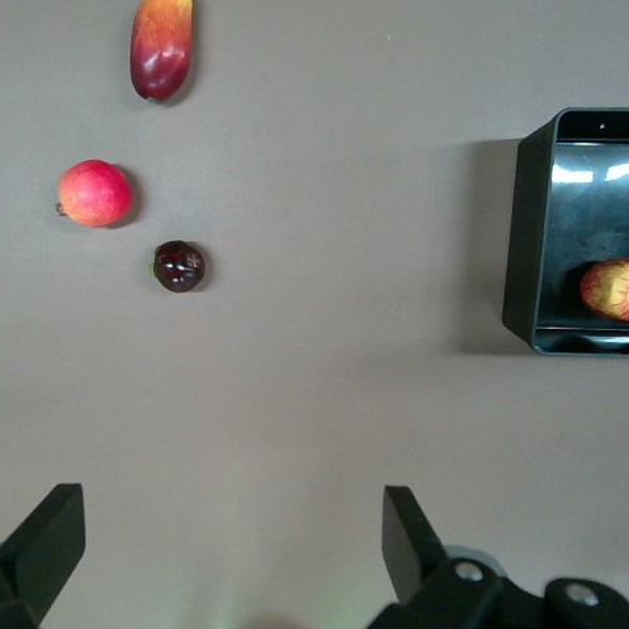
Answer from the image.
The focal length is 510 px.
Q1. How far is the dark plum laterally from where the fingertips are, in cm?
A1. left 9.0

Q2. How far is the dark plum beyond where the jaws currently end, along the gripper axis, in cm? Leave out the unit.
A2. 42.4

